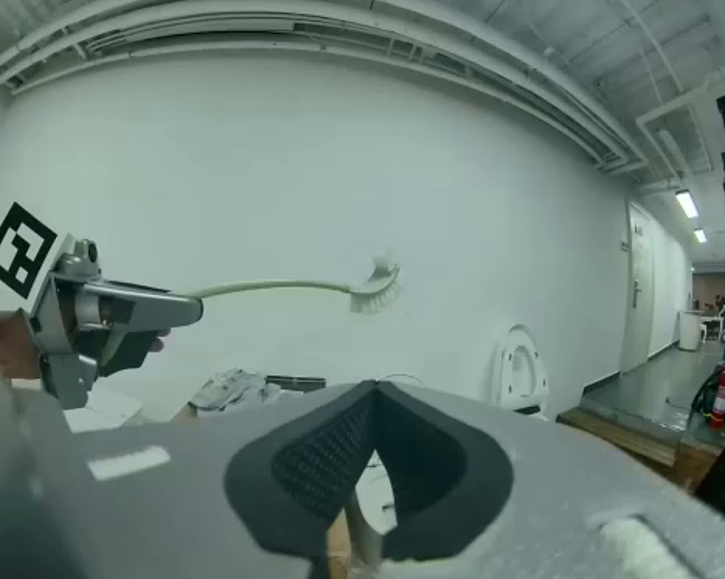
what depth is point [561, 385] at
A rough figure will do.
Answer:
Around 144 cm.
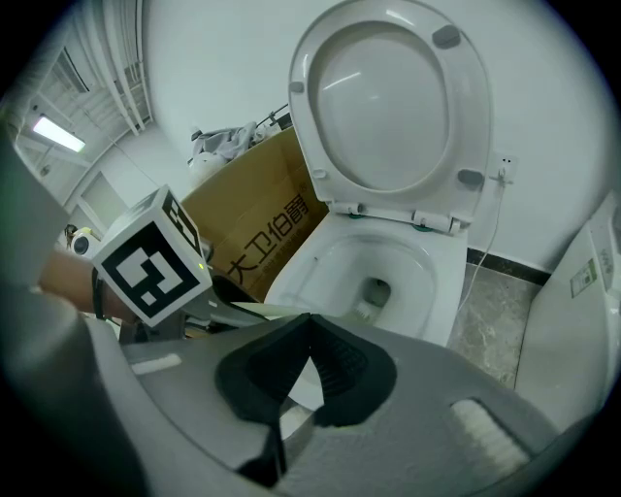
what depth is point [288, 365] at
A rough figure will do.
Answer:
Around 8 cm.
